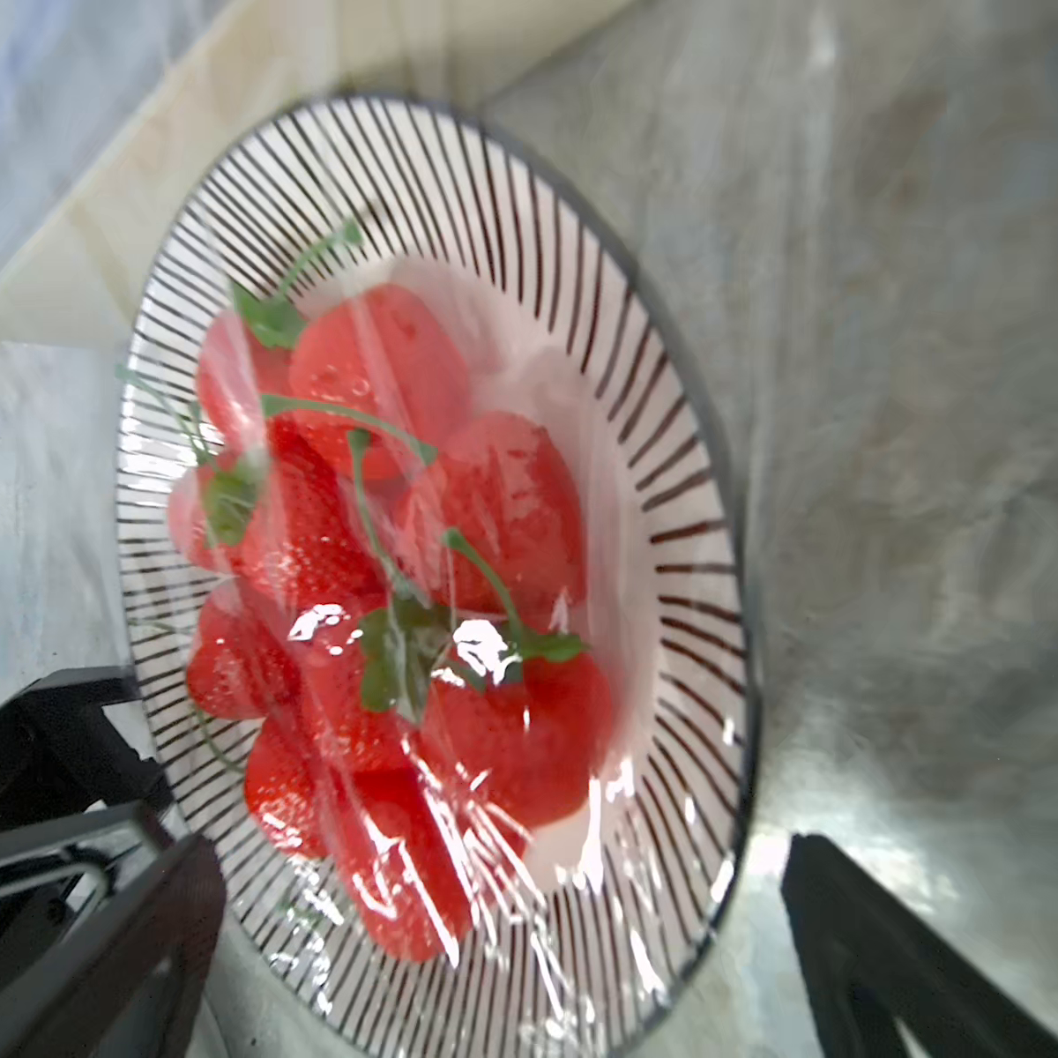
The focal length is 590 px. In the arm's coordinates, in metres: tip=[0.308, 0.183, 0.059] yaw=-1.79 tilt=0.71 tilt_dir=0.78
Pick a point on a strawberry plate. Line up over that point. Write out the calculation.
Strawberry plate: at (430, 321)
Going straight down, the gripper lands at: (649, 747)
Offset right in the picture ≈ -0.047 m
Offset up in the picture ≈ 0.091 m
Picture right, in the arm's axes = (cos(yaw), sin(yaw)) = (cos(-1.79), sin(-1.79)) = (-0.217, -0.976)
Picture up, in the arm's axes = (-sin(yaw), cos(yaw)) = (0.976, -0.217)
Move = offset right × picture right + offset up × picture up = -0.047 × (-0.217, -0.976) + 0.091 × (0.976, -0.217) = (0.099, 0.026) m
Goal = tip + move = (0.308, 0.183) + (0.099, 0.026) = (0.407, 0.209) m
Distance to move = √(0.099² + 0.026²) = 0.102 m
Lined up before the move (within 0.02 m)? 0.102 ≥ 0.02, so no
